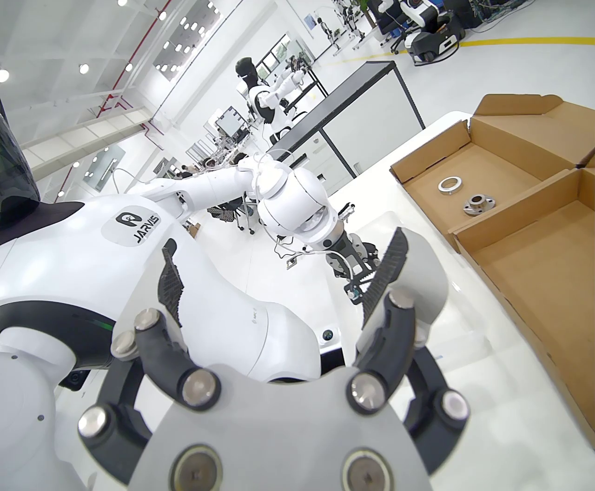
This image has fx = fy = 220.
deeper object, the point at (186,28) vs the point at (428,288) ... The point at (186,28).
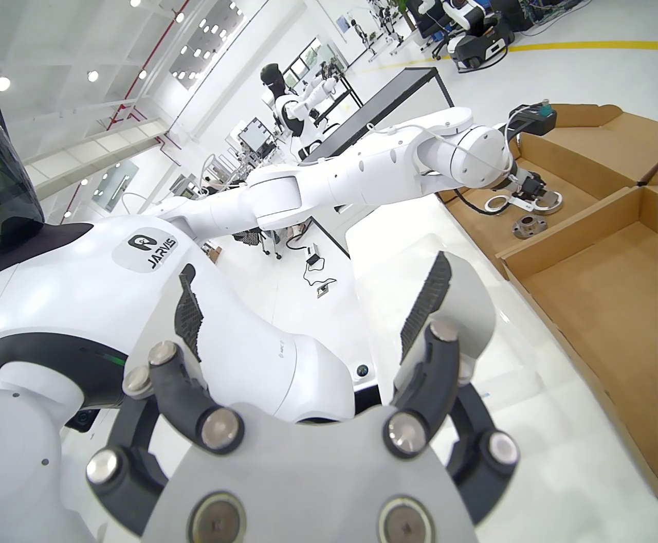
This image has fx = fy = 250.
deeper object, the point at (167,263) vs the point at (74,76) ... The point at (74,76).
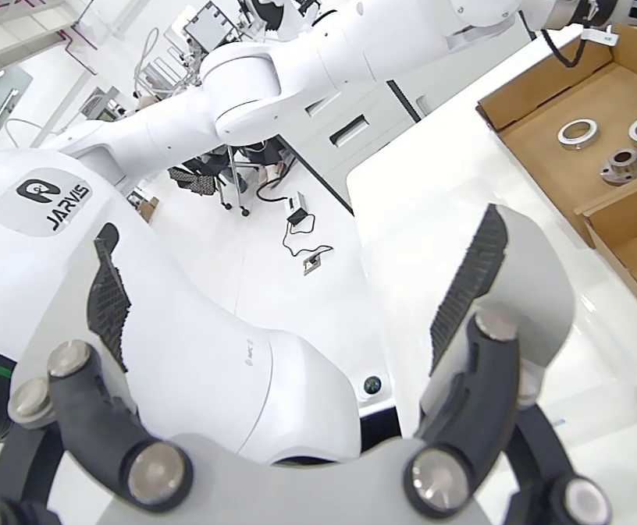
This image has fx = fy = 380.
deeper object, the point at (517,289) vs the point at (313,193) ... The point at (313,193).
